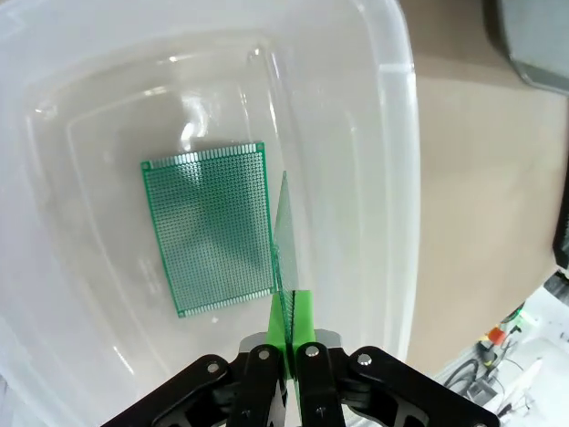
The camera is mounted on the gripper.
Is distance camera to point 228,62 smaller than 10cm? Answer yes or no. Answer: No.
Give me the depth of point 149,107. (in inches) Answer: 7.2in.
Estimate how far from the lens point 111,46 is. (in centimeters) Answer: 16.0cm.
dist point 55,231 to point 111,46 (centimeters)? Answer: 12.4cm.
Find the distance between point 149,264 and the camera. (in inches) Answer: 8.6in.
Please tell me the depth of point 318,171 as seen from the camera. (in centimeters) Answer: 24.5cm.
